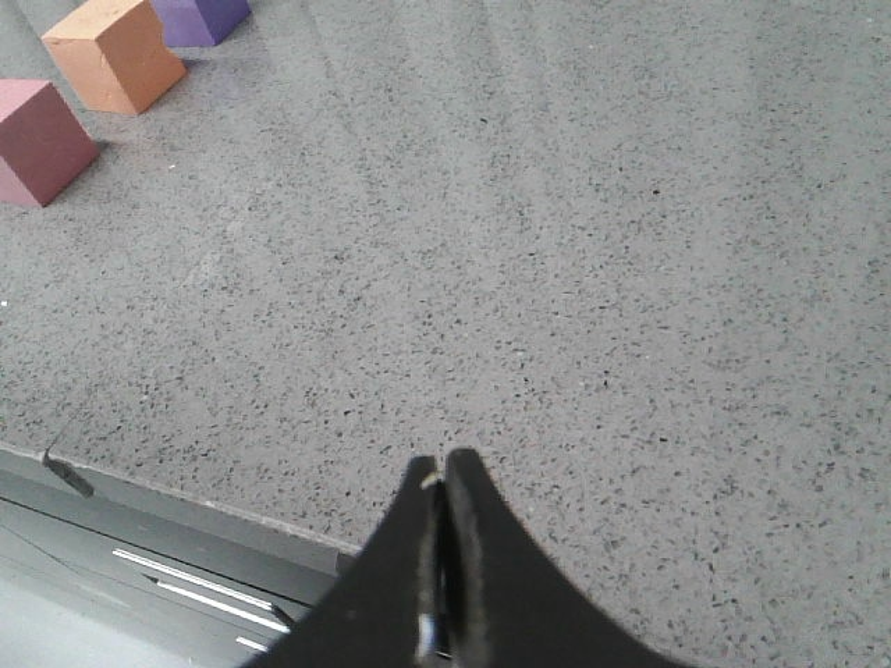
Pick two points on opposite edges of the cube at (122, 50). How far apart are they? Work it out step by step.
Real span ~ 8.5 cm
Edges: (72, 86), (161, 24)
Apparent span = sqrt((161 - 72)**2 + (86 - 24)**2) = 108 px
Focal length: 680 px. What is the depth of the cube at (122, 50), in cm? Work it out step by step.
Depth = focal length * real span / apparent span = 680 * 8.5 / 108 = 53.5 cm
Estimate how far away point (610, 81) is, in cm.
42.6
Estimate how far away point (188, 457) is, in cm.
30.2
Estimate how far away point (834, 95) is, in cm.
37.2
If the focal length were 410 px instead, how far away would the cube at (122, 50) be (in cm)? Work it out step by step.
Depth = focal length * real span / apparent span = 410 * 8.5 / 108 = 32.3 cm
